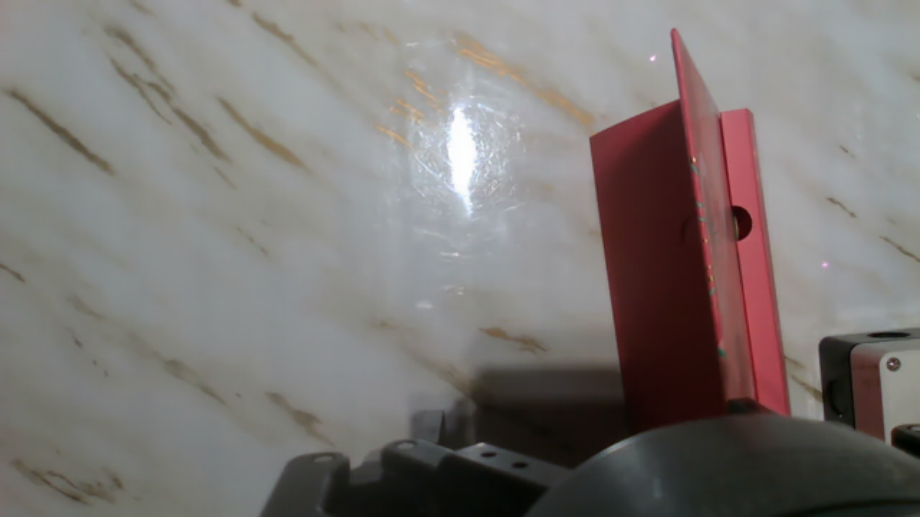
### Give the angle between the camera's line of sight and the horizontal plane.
~88 degrees

